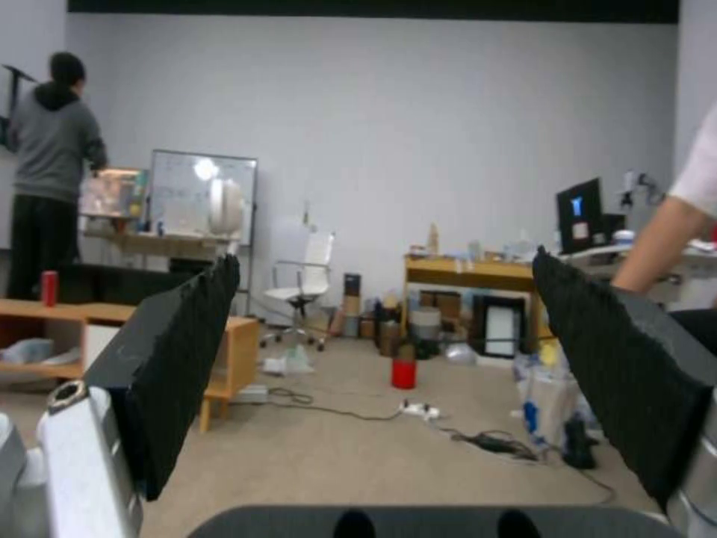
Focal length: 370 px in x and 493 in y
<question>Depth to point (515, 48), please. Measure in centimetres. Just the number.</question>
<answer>471.3</answer>
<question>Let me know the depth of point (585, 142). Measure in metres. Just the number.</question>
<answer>4.565</answer>
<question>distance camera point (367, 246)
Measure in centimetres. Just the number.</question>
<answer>463.2</answer>
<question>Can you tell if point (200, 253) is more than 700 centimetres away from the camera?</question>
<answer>No</answer>
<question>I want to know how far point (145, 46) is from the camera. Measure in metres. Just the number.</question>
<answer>5.038</answer>
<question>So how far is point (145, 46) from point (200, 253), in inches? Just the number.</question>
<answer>133.1</answer>
